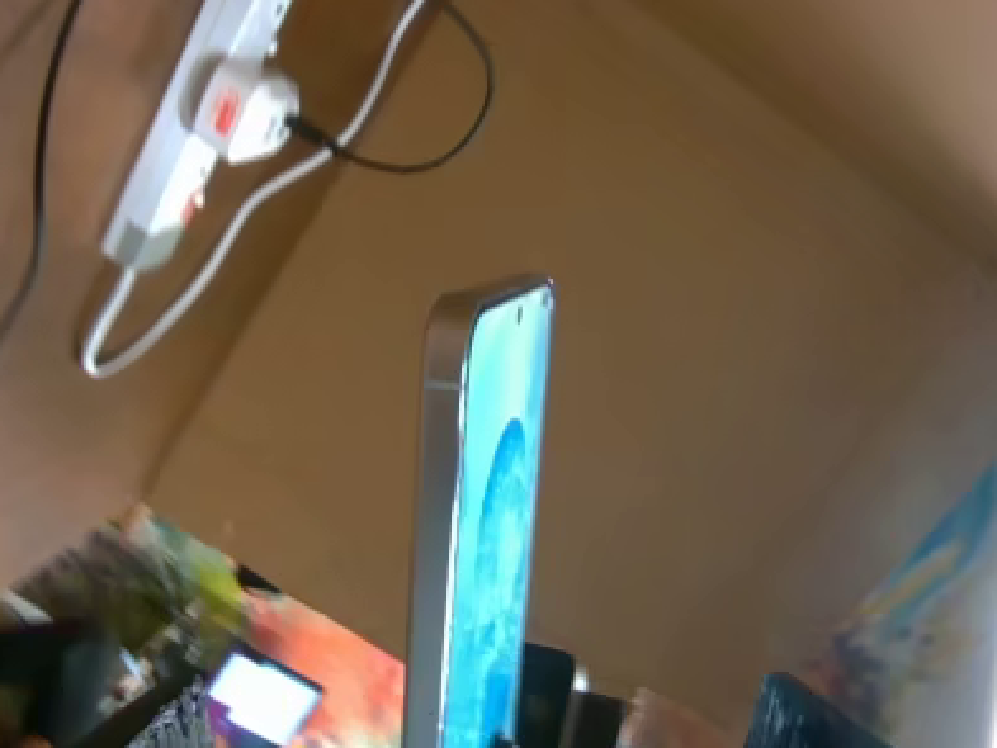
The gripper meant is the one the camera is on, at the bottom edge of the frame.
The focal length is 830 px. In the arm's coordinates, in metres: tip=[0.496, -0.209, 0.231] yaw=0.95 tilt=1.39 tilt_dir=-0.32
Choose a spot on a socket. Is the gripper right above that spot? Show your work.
Socket: at (244, 3)
Where the gripper would land: left of the image
Offset right in the image ~ 0.113 m
Offset up in the image ~ -0.357 m
Image right, in the arm's axes = (cos(yaw), sin(yaw)) = (cos(0.95), sin(0.95)) = (0.582, 0.813)
Image up, in the arm's axes = (-sin(yaw), cos(yaw)) = (-0.813, 0.582)
Move = offset right * image right + offset up * image up = 0.113 * (0.582, 0.813) + (-0.357) * (-0.813, 0.582) = (0.356, -0.116) m
Goal = tip + move = (0.496, -0.209) + (0.356, -0.116) = (0.852, -0.325) m
Length of the move = sqrt(0.356**2 + (-0.116)**2) = 0.374 m
Lined up (within 0.02 m)? 0.374 >= 0.02, so no
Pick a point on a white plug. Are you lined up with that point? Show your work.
White plug: at (249, 95)
Where the gripper would land: left of the image
Offset right in the image ~ 0.075 m
Offset up in the image ~ -0.362 m
Image right, in the arm's axes = (cos(yaw), sin(yaw)) = (cos(0.95), sin(0.95)) = (0.582, 0.813)
Image up, in the arm's axes = (-sin(yaw), cos(yaw)) = (-0.813, 0.582)
Move = offset right * image right + offset up * image up = 0.075 * (0.582, 0.813) + (-0.362) * (-0.813, 0.582) = (0.338, -0.150) m
Goal = tip + move = (0.496, -0.209) + (0.338, -0.150) = (0.834, -0.359) m
Length of the move = sqrt(0.338**2 + (-0.150)**2) = 0.370 m
Lined up (within 0.02 m)? 0.370 >= 0.02, so no
